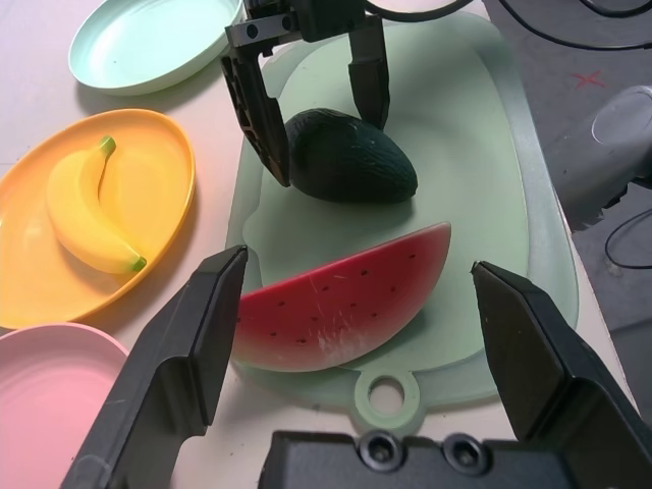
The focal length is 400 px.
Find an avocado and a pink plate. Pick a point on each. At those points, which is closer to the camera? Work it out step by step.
Avocado: pixel (344, 160), depth ≈ 24.1 cm
Pink plate: pixel (59, 369), depth ≈ 27.0 cm
Compare the depths: 24.1 < 27.0
Answer: avocado
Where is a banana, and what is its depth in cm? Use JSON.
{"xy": [85, 229], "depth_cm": 29.1}
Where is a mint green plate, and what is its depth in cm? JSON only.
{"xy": [137, 46], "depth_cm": 43.4}
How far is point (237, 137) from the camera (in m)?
0.339
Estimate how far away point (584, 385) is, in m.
0.076
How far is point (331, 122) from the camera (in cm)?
24.3
